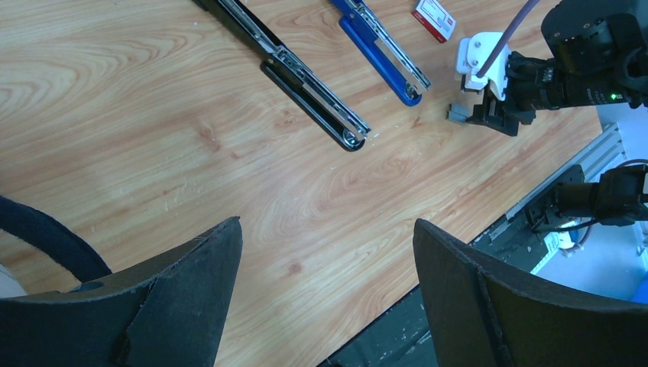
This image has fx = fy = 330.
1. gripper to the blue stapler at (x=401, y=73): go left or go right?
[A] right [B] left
A
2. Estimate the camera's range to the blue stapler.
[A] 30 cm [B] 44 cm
B
